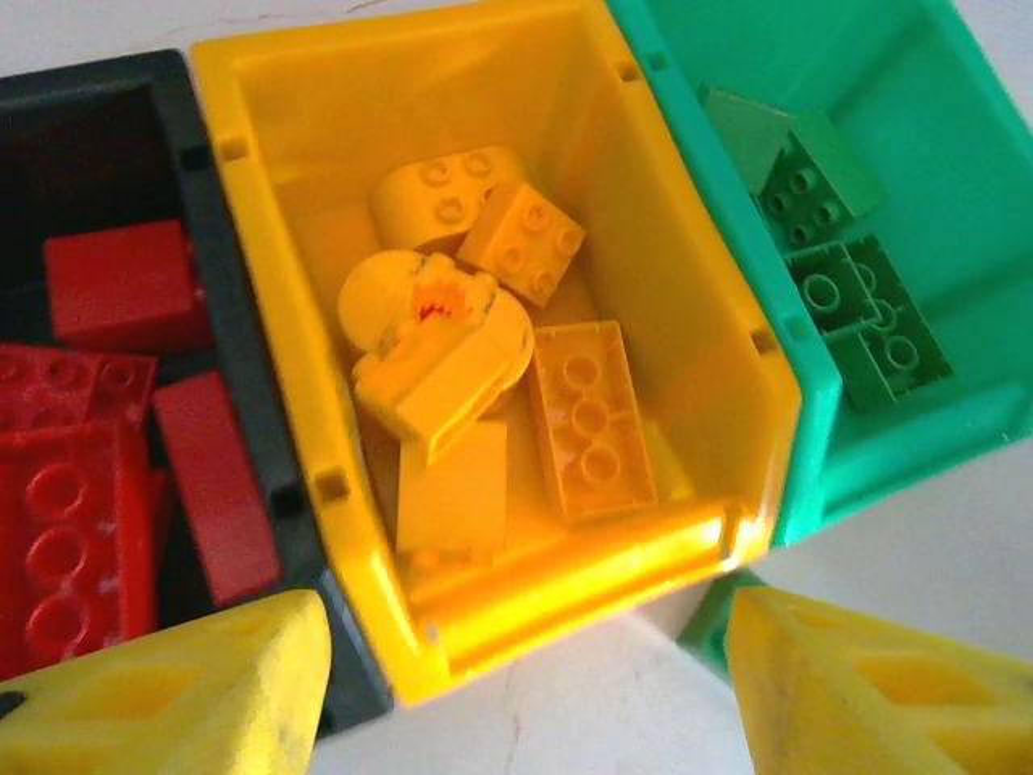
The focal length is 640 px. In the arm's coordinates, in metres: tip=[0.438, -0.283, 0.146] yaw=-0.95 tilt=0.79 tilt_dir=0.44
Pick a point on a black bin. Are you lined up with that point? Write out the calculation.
Black bin: at (259, 404)
Going straight down, the gripper lands at: (475, 614)
Offset right in the picture ≈ -0.053 m
Offset up in the picture ≈ 0.045 m
Picture right, in the arm's axes = (cos(yaw), sin(yaw)) = (cos(-0.95), sin(-0.95)) = (0.582, -0.813)
Picture up, in the arm's axes = (-sin(yaw), cos(yaw)) = (0.813, 0.582)
Move = offset right · picture right + offset up · picture up = -0.053 · (0.582, -0.813) + 0.045 · (0.813, 0.582) = (0.006, 0.069) m
Goal = tip + move = (0.438, -0.283) + (0.006, 0.069) = (0.444, -0.214) m
Distance to move = √(0.006² + 0.069²) = 0.069 m
Lined up (within 0.02 m)? 0.069 ≥ 0.02, so no
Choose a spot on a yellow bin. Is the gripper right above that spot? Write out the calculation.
Yellow bin: at (485, 81)
Going straight down, the gripper lands at: (475, 614)
Offset right in the picture ≈ 0.000 m
Offset up in the picture ≈ 0.158 m
Picture right, in the arm's axes = (cos(yaw), sin(yaw)) = (cos(-0.95), sin(-0.95)) = (0.582, -0.813)
Picture up, in the arm's axes = (-sin(yaw), cos(yaw)) = (0.813, 0.582)
Move = offset right · picture right + offset up · picture up = 0.000 · (0.582, -0.813) + 0.158 · (0.813, 0.582) = (0.128, 0.092) m
Goal = tip + move = (0.438, -0.283) + (0.128, 0.092) = (0.566, -0.191) m
Distance to move = √(0.128² + 0.092²) = 0.158 m
Lined up (within 0.02 m)? 0.158 ≥ 0.02, so no
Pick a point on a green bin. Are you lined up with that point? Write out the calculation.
Green bin: at (727, 65)
Going straight down, the gripper lands at: (475, 614)
Offset right in the picture ≈ 0.092 m
Offset up in the picture ≈ 0.192 m
Picture right, in the arm's axes = (cos(yaw), sin(yaw)) = (cos(-0.95), sin(-0.95)) = (0.582, -0.813)
Picture up, in the arm's axes = (-sin(yaw), cos(yaw)) = (0.813, 0.582)
Move = offset right · picture right + offset up · picture up = 0.092 · (0.582, -0.813) + 0.192 · (0.813, 0.582) = (0.210, 0.037) m
Goal = tip + move = (0.438, -0.283) + (0.210, 0.037) = (0.648, -0.246) m
Distance to move = √(0.210² + 0.037²) = 0.213 m
Lined up (within 0.02 m)? 0.213 ≥ 0.02, so no
